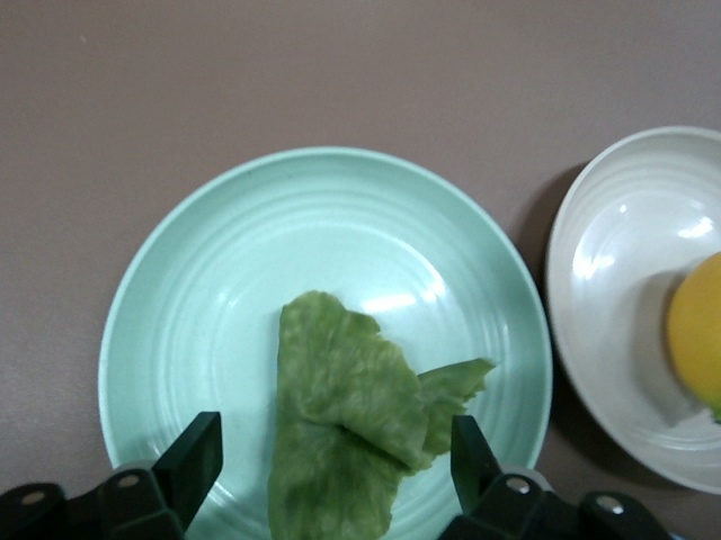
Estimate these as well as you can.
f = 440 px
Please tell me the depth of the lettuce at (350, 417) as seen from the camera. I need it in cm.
Roughly 19.9 centimetres.
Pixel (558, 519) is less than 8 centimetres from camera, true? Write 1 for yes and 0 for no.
0
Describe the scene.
A mint green plate holding a green leaf sits on a brownish-grey surface, with two black gripper fingers reaching in from the bottom. To the right, partly out of view, is a white dish with a rounded yellow item on it.
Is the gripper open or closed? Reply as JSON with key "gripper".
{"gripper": "open"}
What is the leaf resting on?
The mint green plate
